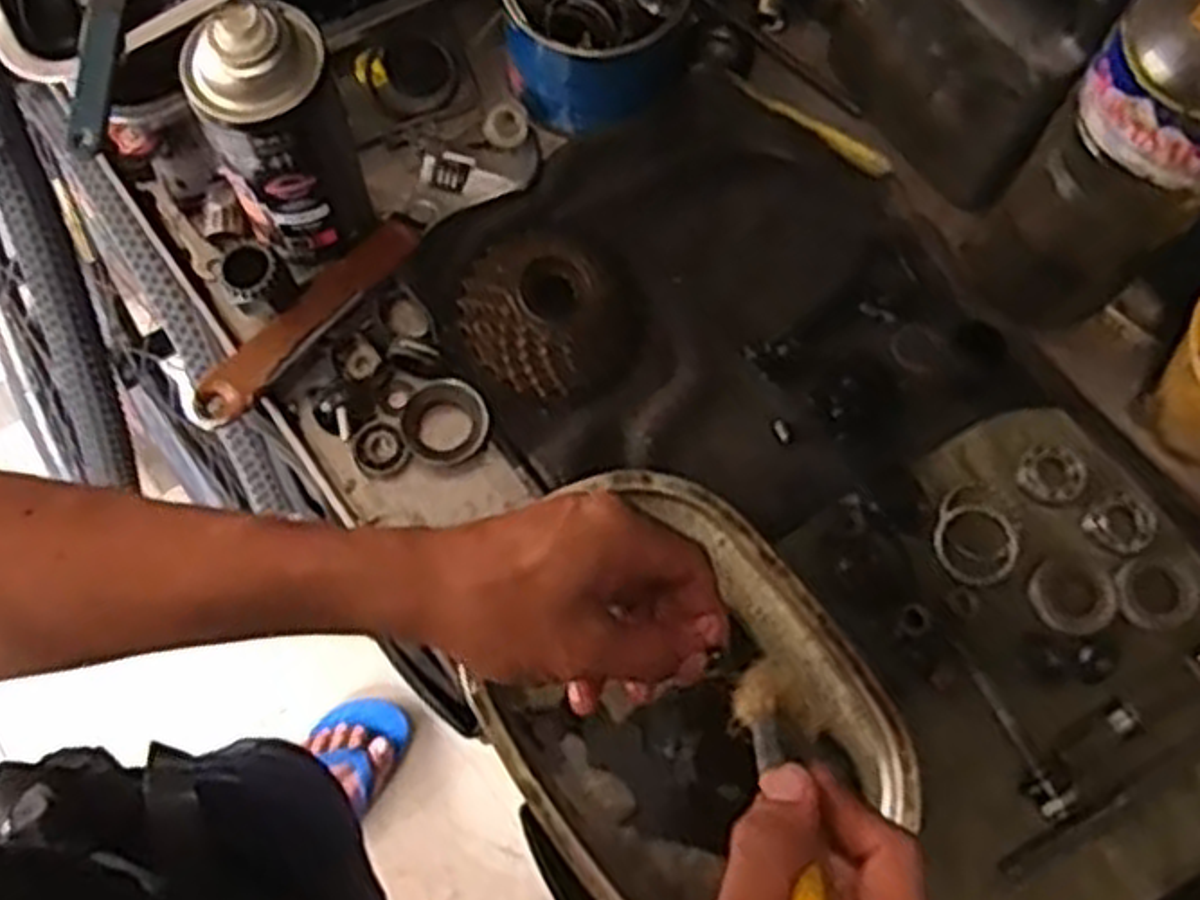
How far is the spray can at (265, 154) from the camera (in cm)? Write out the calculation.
Opposite edges: (223, 7), (345, 253)
Real size ≈ 13.4 cm
Size in the image = √((345 - 223)² + (253 - 7)²) = 275 px
Focal length ≈ 1180 px
Depth = focal length × real size / size in the image = 1180 × 13.4 / 275 = 57.5 cm
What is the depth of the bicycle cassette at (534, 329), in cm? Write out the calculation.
Opposite edges: (456, 318), (634, 318)
Real size ≈ 9.4 cm
Size in the image = 634 - 456 = 178 px
Depth = focal length × real size / size in the image = 1180 × 9.4 / 178 = 62.3 cm
